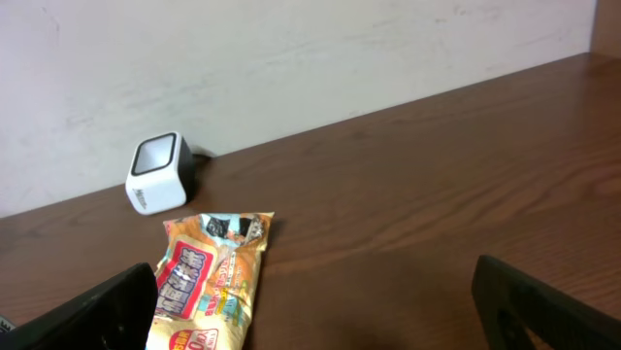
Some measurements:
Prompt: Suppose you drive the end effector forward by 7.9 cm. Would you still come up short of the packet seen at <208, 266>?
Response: yes

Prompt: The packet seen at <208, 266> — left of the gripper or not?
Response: yes

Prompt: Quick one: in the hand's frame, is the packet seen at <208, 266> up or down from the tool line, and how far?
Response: down by 14.1 cm

